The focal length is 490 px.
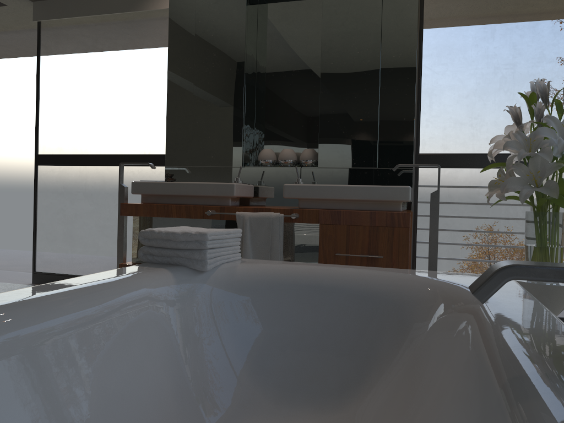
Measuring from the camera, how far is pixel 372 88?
3186mm

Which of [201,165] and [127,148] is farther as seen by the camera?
[127,148]

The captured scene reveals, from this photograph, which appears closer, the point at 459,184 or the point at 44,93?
the point at 459,184

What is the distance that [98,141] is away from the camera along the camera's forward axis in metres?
6.48

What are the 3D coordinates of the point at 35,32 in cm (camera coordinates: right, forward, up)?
(-238, 472, 169)

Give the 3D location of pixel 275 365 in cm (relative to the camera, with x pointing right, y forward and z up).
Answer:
(-2, 172, -56)

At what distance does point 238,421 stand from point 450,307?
0.75 m

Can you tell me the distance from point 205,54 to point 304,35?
73cm

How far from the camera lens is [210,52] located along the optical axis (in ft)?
11.5

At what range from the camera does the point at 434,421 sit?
114 cm

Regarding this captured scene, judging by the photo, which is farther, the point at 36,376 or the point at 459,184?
the point at 459,184

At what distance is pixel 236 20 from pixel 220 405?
2.72 metres

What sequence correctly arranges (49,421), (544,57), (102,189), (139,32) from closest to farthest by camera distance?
(49,421), (544,57), (102,189), (139,32)

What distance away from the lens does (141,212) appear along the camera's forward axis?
10.4 ft

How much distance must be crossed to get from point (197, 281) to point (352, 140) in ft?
5.91

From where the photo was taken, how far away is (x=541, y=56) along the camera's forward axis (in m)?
5.35

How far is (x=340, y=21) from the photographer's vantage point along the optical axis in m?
3.24

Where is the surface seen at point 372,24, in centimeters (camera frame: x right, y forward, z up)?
(59, 318, 119)

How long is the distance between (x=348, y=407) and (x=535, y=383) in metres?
0.95

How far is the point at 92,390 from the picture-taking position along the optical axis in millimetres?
1194

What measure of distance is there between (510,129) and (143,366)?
5.32 feet

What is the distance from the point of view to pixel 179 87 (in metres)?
3.61

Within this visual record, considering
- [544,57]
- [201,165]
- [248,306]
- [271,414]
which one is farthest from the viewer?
[544,57]
